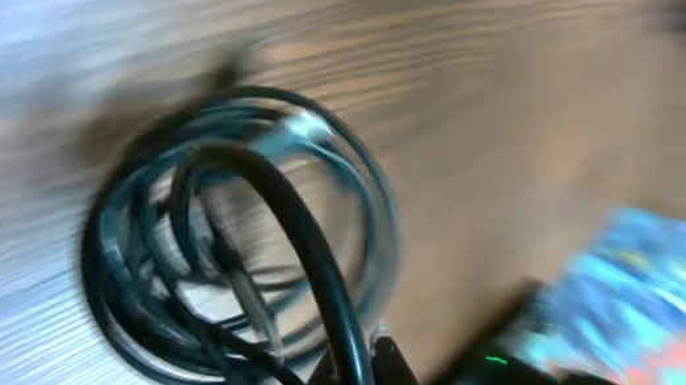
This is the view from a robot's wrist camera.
The 3D distance between the surface at (66, 93) and the surface at (21, 335) comes to 10.5 cm.
The 3D distance between the surface at (426, 314) and the surface at (645, 371) comes to 89.3 cm.
The 3D distance between the surface at (604, 76) and the surface at (492, 339) comes to 36.1 cm.
